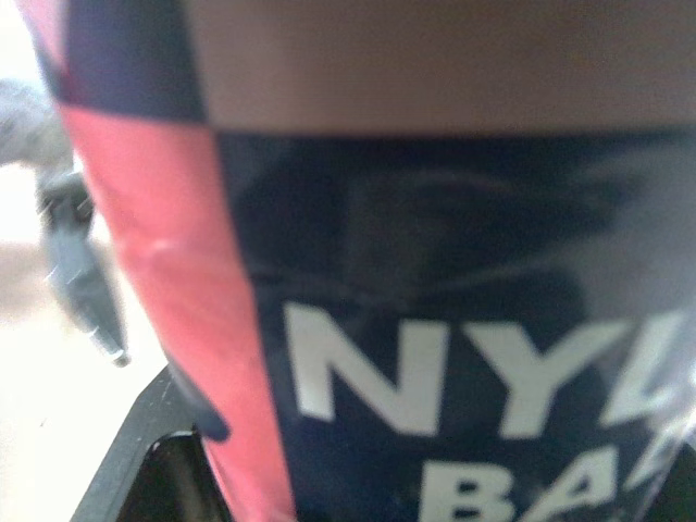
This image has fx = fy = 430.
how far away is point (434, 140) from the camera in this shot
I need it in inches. Its depth is about 1.3 in.
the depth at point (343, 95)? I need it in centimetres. Around 3.4 cm.
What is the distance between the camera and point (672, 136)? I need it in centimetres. The camera is 3.4 cm from point (672, 136).
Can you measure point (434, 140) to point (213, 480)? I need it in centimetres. It's about 5.5 cm.
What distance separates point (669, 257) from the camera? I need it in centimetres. Maybe 3.9 cm.
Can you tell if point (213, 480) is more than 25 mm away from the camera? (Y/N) Y
